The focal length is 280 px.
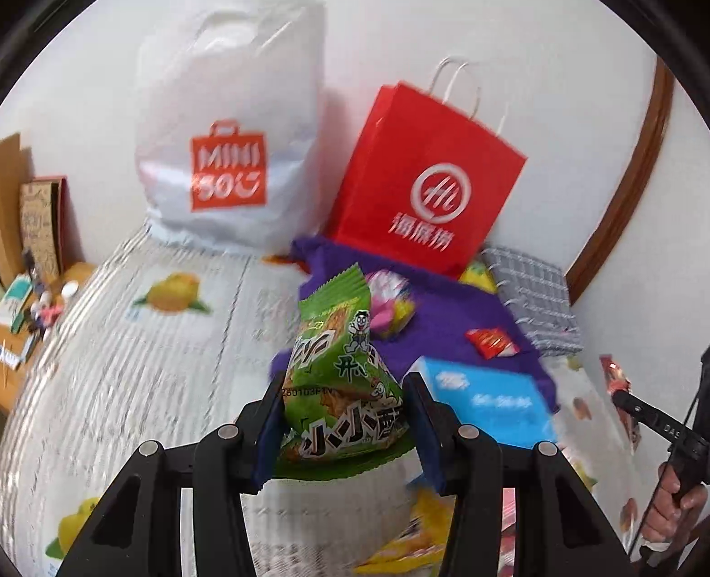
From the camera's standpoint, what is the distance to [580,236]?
564 millimetres

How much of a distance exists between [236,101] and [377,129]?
166 millimetres

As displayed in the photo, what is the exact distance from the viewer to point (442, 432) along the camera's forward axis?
0.237 feet

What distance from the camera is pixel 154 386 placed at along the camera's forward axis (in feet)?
0.523

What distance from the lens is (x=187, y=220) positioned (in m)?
0.280

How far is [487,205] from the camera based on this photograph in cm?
37.1

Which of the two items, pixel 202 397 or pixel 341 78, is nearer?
pixel 202 397

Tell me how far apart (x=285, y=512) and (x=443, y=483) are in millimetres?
133

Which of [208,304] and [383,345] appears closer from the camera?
[208,304]

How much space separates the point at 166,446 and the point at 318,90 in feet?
1.118

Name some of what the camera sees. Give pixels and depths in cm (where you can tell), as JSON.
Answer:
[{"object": "lace cover", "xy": [125, 355]}, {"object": "green snack packet", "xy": [341, 383], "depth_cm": 8.5}, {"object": "white plastic bag", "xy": [225, 129], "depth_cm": 23.2}]

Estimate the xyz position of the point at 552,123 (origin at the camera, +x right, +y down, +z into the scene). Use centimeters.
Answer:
(39.5, -33.7, 37.8)

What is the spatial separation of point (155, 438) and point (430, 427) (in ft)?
0.577

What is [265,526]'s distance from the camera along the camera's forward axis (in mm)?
117

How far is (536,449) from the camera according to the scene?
0.059m

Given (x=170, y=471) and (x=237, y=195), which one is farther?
(x=237, y=195)

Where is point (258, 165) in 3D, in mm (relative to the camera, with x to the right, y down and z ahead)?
(-102, -134, 268)

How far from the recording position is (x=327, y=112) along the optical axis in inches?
14.02
